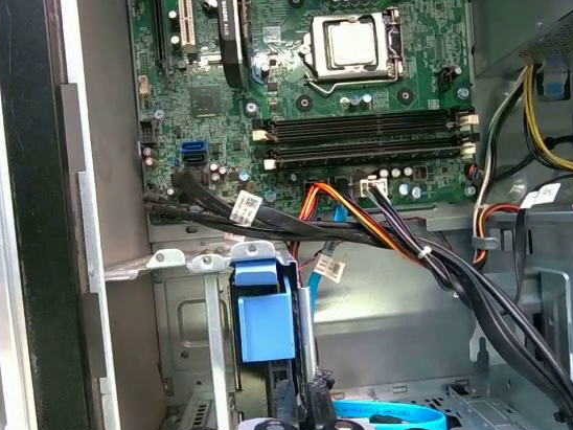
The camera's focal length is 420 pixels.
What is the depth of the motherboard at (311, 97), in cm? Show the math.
Physical size ≈ 24.6 cm
Edges: (138, 97), (471, 97)
Size in the image = 471 - 138 = 333 px
Distance from the camera = focal length * physical size / size in the image = 420 * 24.6 / 333 = 31.0 cm
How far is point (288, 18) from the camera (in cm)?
30.1
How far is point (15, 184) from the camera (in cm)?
14.3
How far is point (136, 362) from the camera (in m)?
0.251
